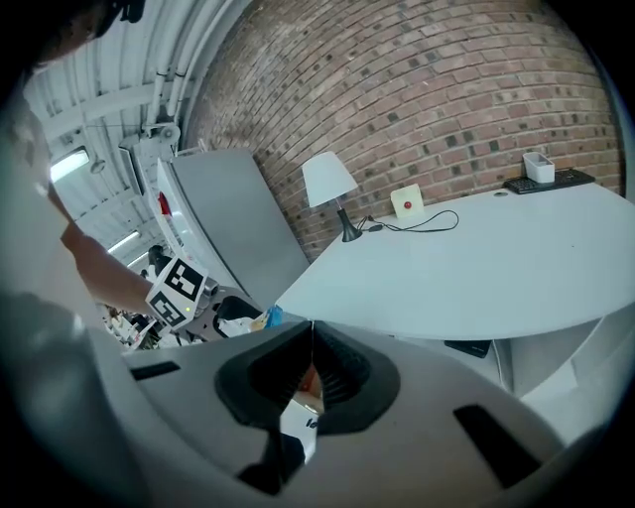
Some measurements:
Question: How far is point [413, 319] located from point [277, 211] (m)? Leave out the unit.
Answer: 0.938

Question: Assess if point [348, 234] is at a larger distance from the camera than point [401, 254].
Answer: yes

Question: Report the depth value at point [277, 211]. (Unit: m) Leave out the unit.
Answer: 0.962

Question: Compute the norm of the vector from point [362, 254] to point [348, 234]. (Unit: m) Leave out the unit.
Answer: 0.174

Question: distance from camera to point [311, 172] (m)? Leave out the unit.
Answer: 0.522

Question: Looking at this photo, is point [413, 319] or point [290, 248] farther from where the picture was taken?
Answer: point [290, 248]

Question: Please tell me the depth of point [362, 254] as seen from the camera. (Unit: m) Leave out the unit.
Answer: 0.481

